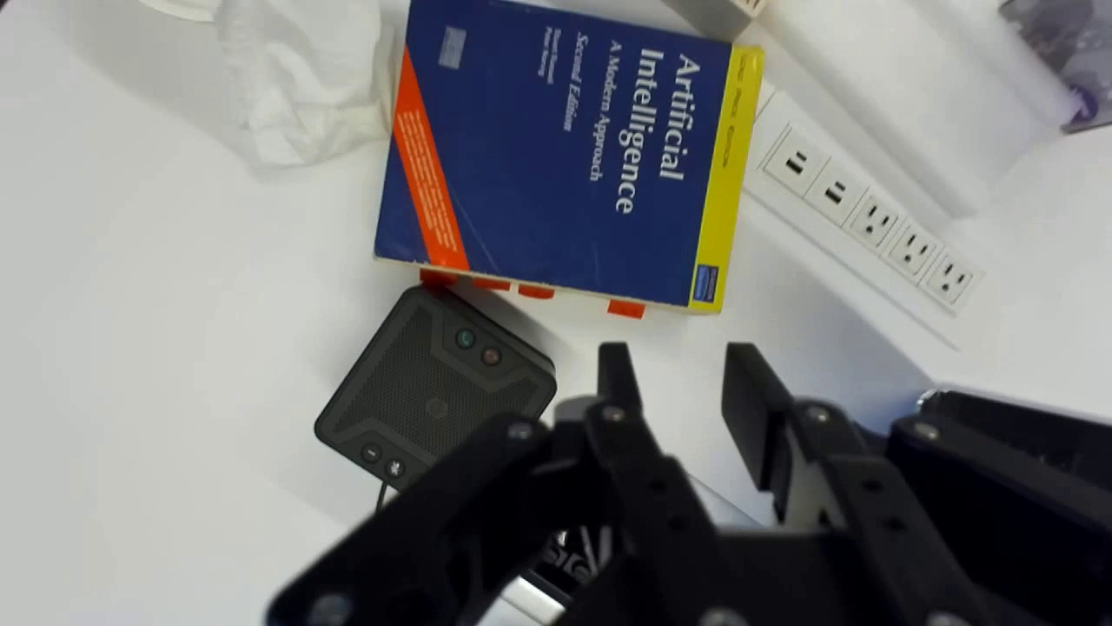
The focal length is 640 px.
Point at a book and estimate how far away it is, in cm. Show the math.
Position in the image: (569, 144)
Edge pixels: (393, 123), (741, 180)
Apparent size = √((741 − 393)² + (180 − 123)²) = 353 px
Physical size ≈ 23.9 cm
Depth = focal length × physical size ÷ apparent size = 640 × 23.9 ÷ 353 = 43.3 cm
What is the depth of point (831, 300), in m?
0.503
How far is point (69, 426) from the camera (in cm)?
46.4
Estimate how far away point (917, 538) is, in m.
0.085
